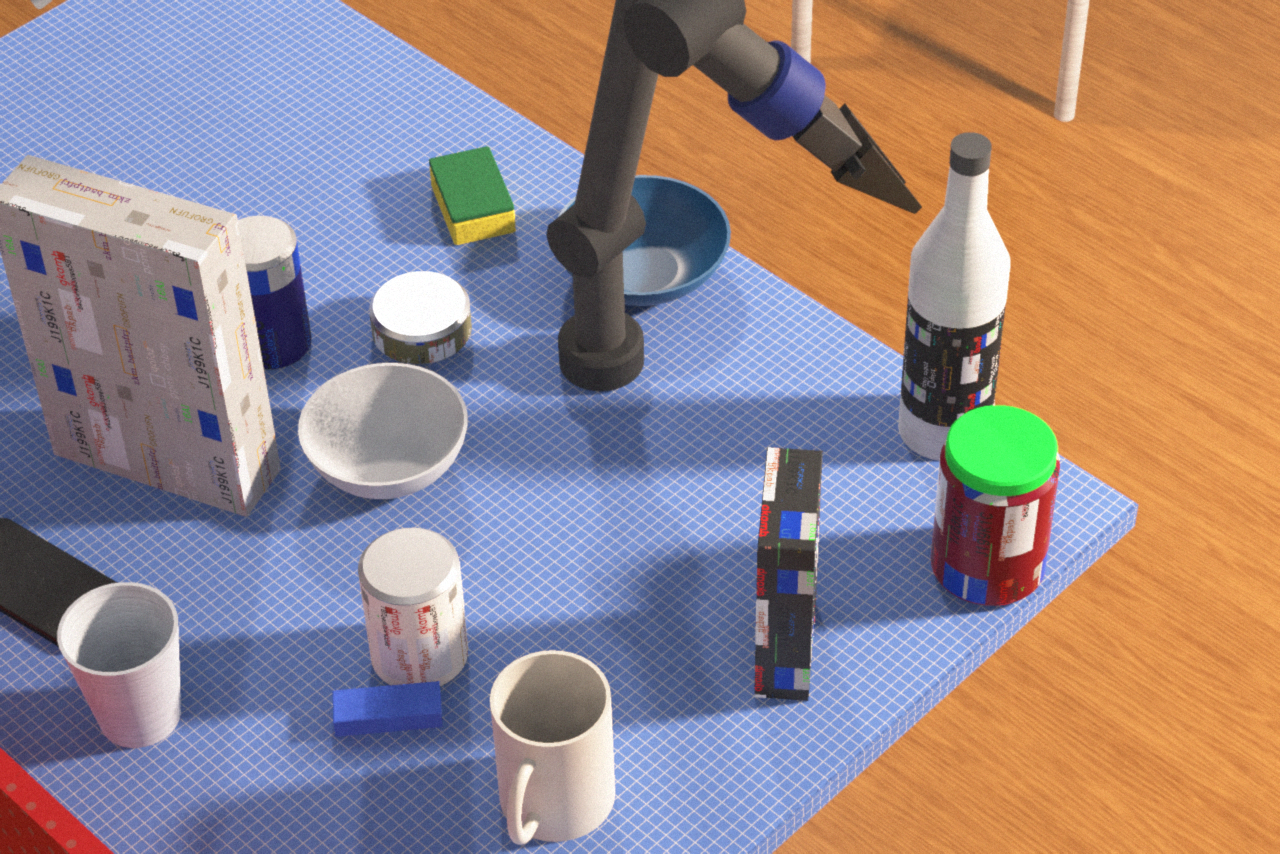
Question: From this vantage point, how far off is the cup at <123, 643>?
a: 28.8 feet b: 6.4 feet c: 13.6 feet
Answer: b: 6.4 feet

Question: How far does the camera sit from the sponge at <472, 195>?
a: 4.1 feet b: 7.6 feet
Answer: b: 7.6 feet

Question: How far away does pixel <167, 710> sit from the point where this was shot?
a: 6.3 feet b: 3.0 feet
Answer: a: 6.3 feet

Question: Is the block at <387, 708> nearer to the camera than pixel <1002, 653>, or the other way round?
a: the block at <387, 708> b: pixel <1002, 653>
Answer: a: the block at <387, 708>

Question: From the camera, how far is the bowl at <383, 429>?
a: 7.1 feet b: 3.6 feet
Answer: a: 7.1 feet

